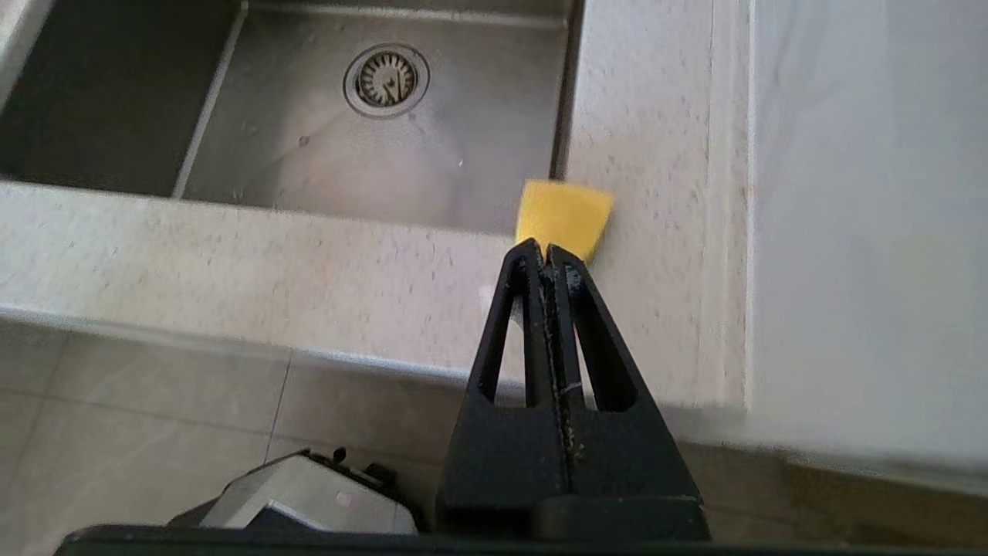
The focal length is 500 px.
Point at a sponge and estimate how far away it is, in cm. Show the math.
Pixel: (566, 211)
Endpoints: (519, 208), (604, 231)
Size in the image = sqrt((604 - 519)**2 + (231 - 208)**2) = 88 px
Physical size ~ 6.2 cm
Depth = focal length * physical size / size in the image = 500 * 6.2 / 88 = 35.2 cm
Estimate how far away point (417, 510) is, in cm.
109.0
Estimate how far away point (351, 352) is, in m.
0.34
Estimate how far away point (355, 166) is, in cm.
60.8
